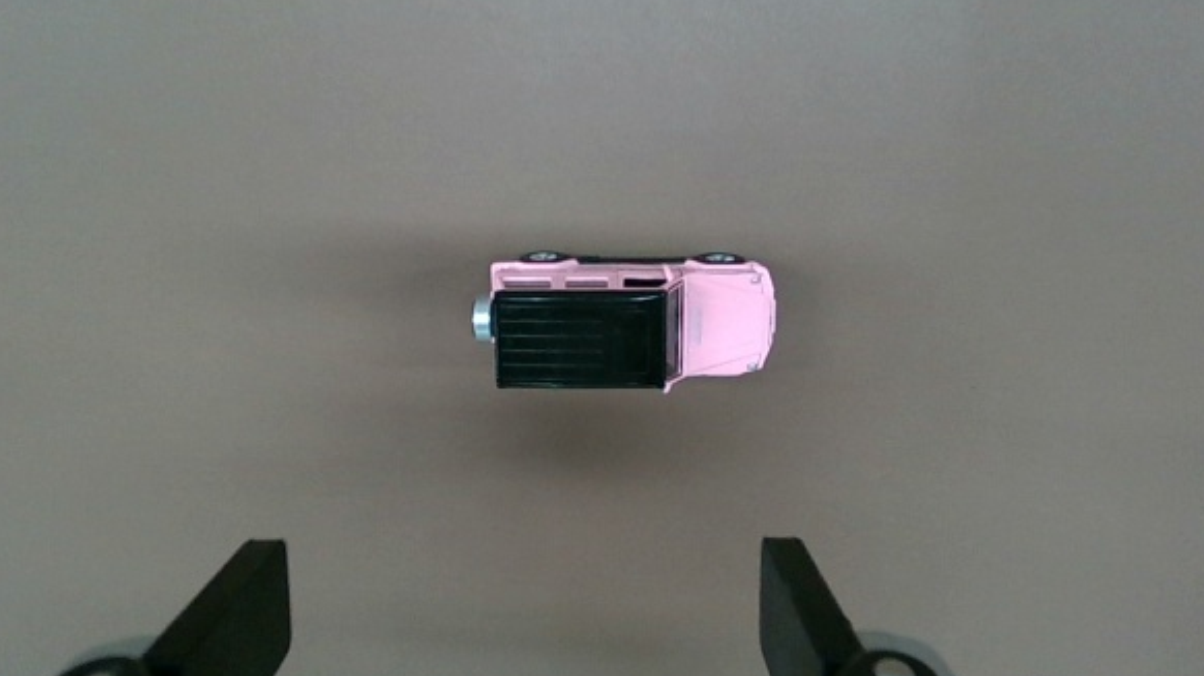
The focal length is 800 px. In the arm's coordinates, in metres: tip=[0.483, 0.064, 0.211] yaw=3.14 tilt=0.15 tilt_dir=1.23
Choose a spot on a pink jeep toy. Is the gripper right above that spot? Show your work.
Pink jeep toy: pixel (627, 321)
Going straight down, the gripper lands at: (572, 305)
Error right in the picture ~ 0.022 m
Error up in the picture ~ -0.007 m
Picture right, in the arm's axes = (cos(yaw), sin(yaw)) = (cos(3.14), sin(3.14)) = (-1.000, 0.002)
Picture up, in the arm's axes = (-sin(yaw), cos(yaw)) = (-0.002, -1.000)
Move = error right * picture right + error up * picture up = 0.022 * (-1.000, 0.002) + (-0.007) * (-0.002, -1.000) = (-0.022, 0.007) m
New position = tip + move = (0.483, 0.064) + (-0.022, 0.007) = (0.461, 0.071) m
Length of the move = sqrt((-0.022)**2 + 0.007**2) = 0.023 m
Lined up (within 0.02 m)? 0.023 >= 0.02, so no
